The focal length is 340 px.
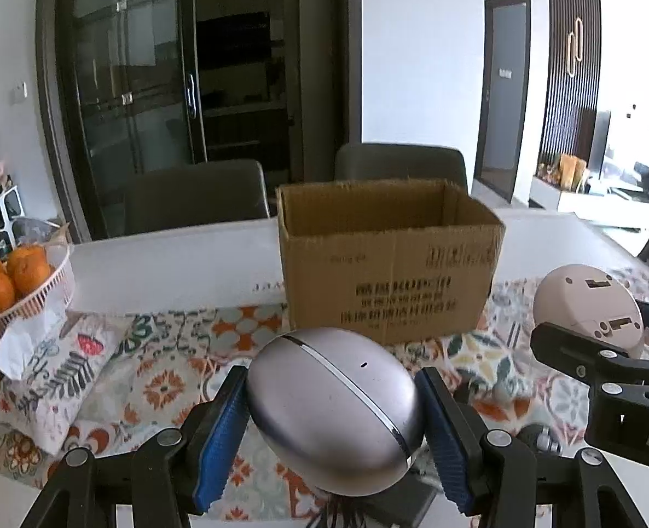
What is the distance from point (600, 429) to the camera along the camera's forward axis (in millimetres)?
65

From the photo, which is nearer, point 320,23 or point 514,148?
point 320,23

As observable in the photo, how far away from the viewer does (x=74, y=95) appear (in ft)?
3.935

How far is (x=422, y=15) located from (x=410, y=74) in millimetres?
313

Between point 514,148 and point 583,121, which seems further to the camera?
point 514,148

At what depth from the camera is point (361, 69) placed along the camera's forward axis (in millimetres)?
1286

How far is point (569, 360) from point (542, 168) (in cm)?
293.8

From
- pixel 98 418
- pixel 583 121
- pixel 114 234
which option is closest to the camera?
pixel 98 418

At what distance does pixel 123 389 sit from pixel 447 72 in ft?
5.427

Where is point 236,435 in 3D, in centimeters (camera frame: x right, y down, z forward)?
(-2.7, 5.2, 9.1)

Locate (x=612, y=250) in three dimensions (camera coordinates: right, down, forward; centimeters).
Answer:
(69.7, -4.9, 59.5)

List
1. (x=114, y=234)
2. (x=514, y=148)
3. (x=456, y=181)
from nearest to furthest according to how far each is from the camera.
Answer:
(x=456, y=181)
(x=114, y=234)
(x=514, y=148)

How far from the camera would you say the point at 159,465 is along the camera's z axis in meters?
0.060

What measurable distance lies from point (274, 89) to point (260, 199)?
2826 mm

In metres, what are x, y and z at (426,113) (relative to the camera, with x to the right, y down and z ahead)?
(0.469, -0.713, 1.422)

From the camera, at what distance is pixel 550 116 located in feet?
7.064

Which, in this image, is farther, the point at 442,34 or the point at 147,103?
the point at 147,103

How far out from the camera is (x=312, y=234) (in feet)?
1.461

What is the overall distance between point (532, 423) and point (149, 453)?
0.356 meters

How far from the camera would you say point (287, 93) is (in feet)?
5.100

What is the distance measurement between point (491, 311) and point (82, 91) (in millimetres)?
1917

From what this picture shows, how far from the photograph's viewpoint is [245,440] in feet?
0.934

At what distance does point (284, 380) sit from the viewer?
98mm
